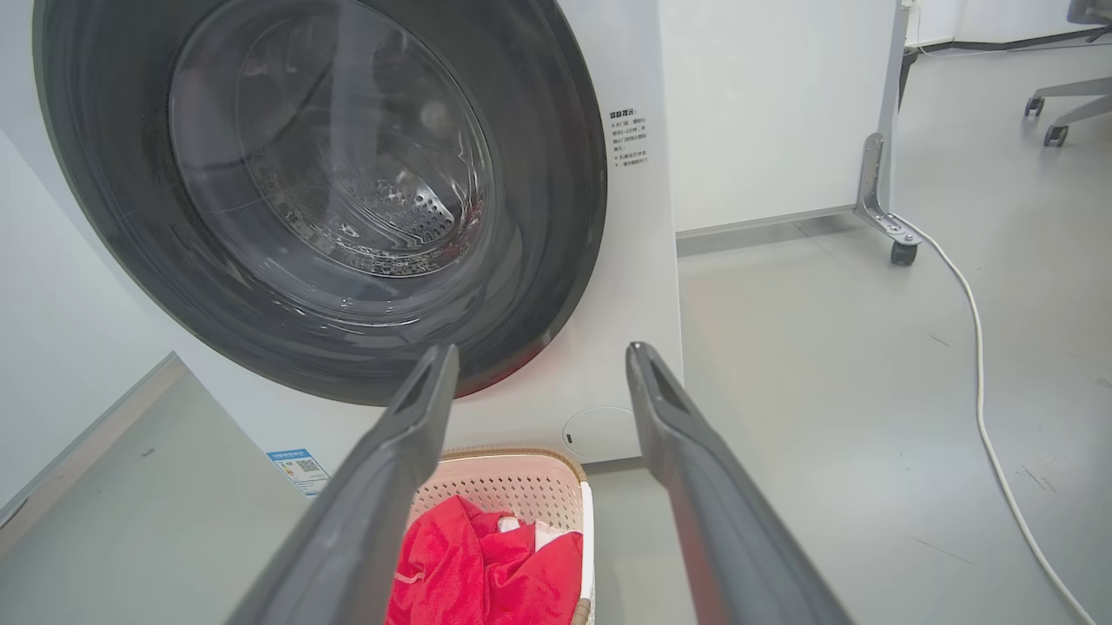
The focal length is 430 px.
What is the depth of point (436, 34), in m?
0.321
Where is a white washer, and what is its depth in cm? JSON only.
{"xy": [275, 127], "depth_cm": 39.9}
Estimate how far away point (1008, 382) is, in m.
0.600
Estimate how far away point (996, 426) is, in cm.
55.1
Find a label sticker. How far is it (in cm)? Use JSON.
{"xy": [627, 131], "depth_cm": 37.2}
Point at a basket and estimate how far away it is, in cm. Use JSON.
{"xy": [526, 480], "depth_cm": 52.5}
